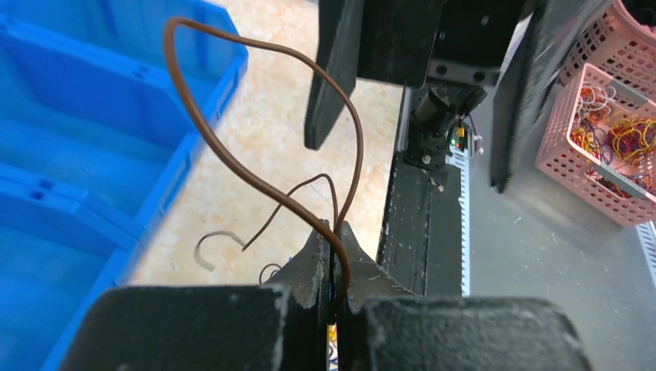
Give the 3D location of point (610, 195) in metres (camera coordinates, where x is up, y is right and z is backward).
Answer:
(-0.018, 0.470, -0.560)

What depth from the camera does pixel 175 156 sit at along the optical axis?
1.227 ft

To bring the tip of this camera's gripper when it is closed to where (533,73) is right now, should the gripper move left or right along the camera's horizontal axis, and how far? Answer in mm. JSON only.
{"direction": "right", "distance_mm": 69}

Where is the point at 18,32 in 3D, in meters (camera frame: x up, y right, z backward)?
(0.153, -0.315, -0.332)

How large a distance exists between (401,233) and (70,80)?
1.443 ft

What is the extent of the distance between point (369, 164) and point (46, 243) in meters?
0.403

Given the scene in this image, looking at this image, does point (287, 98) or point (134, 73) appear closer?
point (134, 73)

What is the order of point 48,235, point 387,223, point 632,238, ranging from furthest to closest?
point 632,238, point 387,223, point 48,235

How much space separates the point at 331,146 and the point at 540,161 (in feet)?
1.272

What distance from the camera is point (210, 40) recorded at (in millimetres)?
466

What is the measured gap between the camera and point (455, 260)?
1.523 ft

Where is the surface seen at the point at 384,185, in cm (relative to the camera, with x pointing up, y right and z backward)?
(-0.1, 7.6, -50.2)

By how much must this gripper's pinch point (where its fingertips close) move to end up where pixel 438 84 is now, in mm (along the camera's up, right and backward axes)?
(78, 61, -44)

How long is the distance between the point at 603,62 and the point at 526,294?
0.569 metres

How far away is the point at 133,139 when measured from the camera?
16.77 inches

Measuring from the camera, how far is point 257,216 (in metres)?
0.424

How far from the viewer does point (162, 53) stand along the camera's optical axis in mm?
499

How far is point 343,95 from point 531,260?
48.8 cm

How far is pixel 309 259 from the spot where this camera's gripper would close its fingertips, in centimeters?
5.3

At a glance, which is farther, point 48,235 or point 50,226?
point 48,235

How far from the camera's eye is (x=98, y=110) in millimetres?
398

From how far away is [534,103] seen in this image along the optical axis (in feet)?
0.375

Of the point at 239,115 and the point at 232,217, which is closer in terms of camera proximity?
the point at 232,217

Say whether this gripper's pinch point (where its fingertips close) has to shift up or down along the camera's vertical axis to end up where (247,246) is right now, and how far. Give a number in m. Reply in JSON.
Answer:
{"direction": "down", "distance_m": 0.053}

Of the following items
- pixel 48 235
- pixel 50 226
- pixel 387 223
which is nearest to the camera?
pixel 50 226

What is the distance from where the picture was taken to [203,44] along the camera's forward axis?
0.472m

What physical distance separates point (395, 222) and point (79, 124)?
0.433 metres
